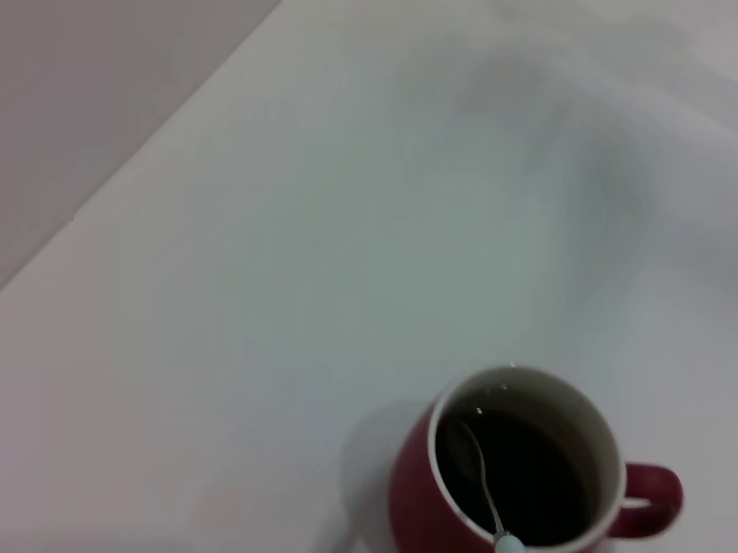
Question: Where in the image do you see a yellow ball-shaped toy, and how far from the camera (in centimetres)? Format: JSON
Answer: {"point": null, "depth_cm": null}

Question: Where in the image can you see the cup? Format: JSON
Answer: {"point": [525, 485]}

